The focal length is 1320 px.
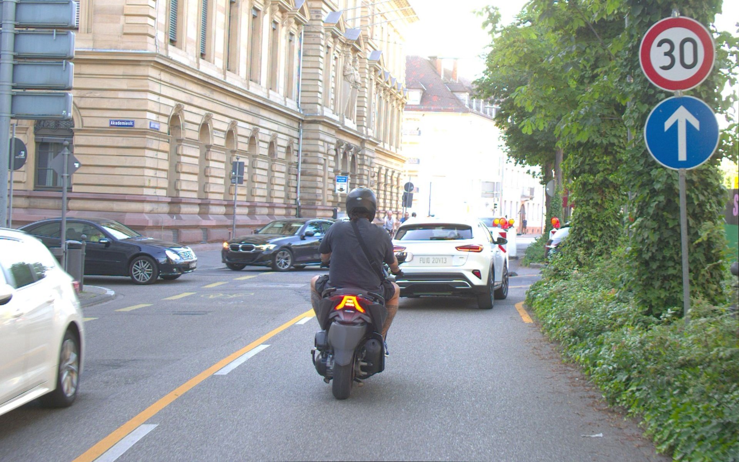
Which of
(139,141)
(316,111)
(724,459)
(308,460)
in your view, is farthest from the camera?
(316,111)

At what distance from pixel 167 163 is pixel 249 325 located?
2058cm

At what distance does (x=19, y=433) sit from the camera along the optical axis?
9119mm

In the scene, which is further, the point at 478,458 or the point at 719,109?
the point at 719,109

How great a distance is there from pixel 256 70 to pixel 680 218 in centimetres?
3886

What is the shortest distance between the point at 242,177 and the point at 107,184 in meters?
10.7

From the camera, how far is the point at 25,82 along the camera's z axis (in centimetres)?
2418

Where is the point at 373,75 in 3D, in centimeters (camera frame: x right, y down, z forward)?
(35, -783, 6902)

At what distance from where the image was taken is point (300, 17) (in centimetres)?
5609

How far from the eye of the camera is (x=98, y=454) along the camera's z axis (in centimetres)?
822

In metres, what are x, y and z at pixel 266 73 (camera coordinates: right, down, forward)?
(-3.88, -5.89, 51.17)

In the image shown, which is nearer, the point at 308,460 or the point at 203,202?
the point at 308,460

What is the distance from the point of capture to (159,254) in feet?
92.4

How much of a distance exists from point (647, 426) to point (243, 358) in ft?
17.4

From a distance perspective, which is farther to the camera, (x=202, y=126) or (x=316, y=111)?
(x=316, y=111)

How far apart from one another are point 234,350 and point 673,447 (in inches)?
289

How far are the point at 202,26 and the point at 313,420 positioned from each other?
33635 millimetres

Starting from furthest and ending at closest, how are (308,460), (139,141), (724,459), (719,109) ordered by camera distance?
(139,141) > (719,109) > (308,460) > (724,459)

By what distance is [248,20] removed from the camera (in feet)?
157

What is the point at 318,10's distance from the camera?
57.9 meters

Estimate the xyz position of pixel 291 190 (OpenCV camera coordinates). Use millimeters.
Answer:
(-3158, -1493, 55500)

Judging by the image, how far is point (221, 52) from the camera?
44.3 metres

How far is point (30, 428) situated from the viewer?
30.3 feet
